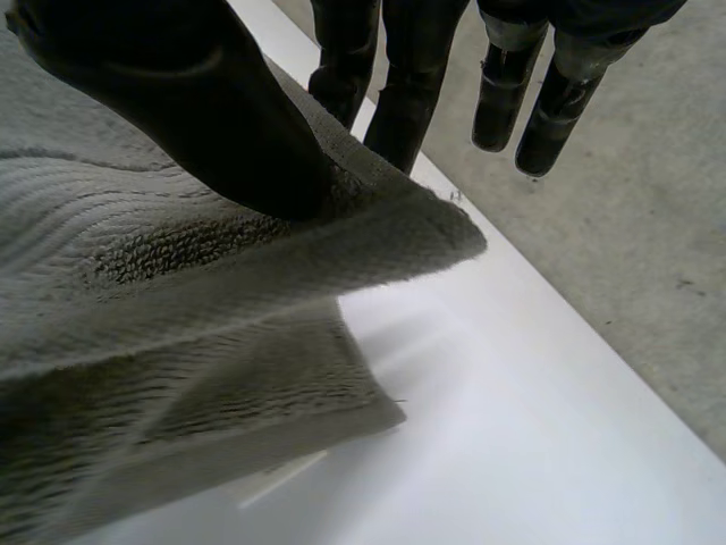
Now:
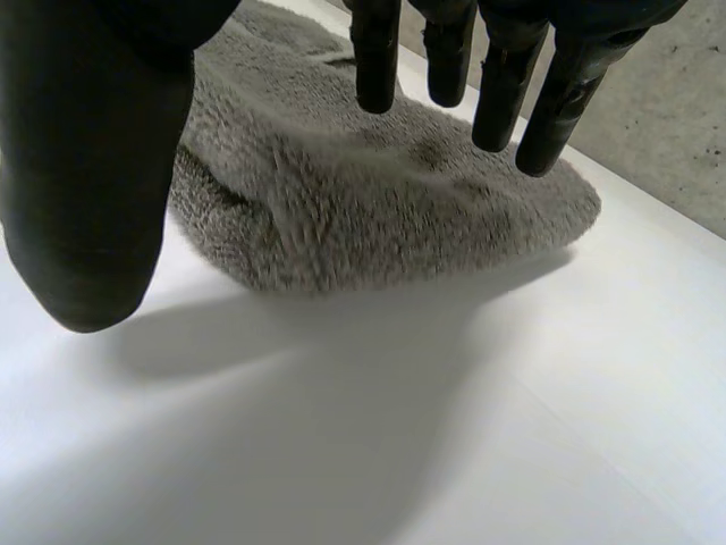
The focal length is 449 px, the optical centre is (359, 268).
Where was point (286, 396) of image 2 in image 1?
out of view
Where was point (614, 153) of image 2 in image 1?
[456, 166]
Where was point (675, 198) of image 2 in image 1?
[498, 217]
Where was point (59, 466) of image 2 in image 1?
out of view
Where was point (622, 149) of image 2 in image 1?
[462, 162]
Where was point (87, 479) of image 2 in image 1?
out of view
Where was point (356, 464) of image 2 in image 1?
out of view
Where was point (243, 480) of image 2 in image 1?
out of view
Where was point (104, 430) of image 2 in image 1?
out of view
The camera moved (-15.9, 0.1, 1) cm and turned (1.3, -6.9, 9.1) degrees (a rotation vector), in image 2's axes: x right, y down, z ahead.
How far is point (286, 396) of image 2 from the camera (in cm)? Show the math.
In image 1: out of view, so can't triangulate
Estimated depth ≈ 22.6 cm
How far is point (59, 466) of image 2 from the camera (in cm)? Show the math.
In image 1: out of view, so can't triangulate
Estimated depth ≈ 17.8 cm
